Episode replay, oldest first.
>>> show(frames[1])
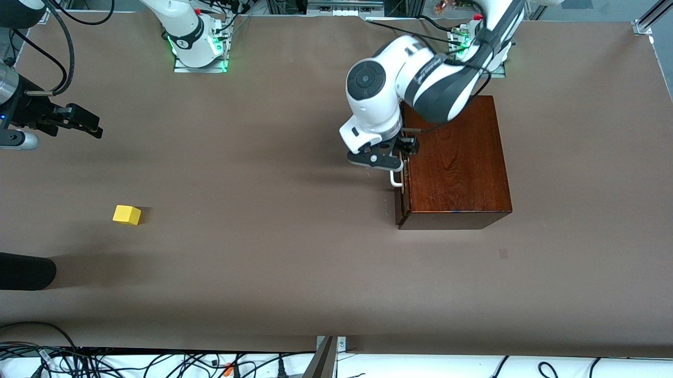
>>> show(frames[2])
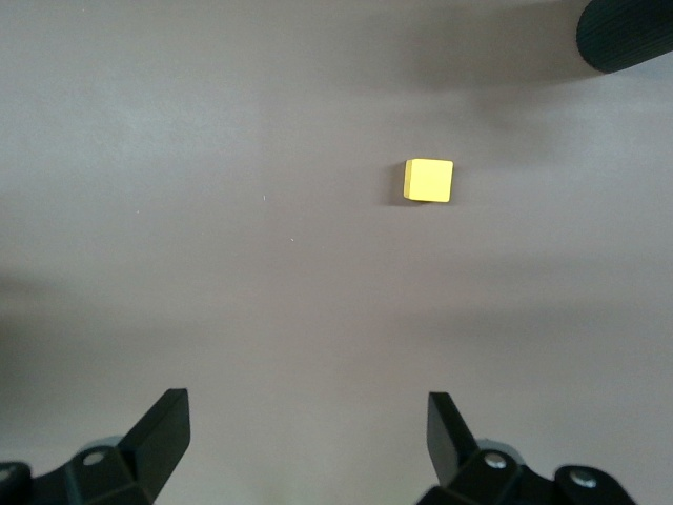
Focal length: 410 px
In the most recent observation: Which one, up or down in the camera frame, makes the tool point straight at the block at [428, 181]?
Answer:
Up
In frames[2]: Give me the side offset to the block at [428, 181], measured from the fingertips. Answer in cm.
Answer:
Right by 12.2 centimeters
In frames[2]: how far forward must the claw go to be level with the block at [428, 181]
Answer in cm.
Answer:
Roughly 34.3 centimeters
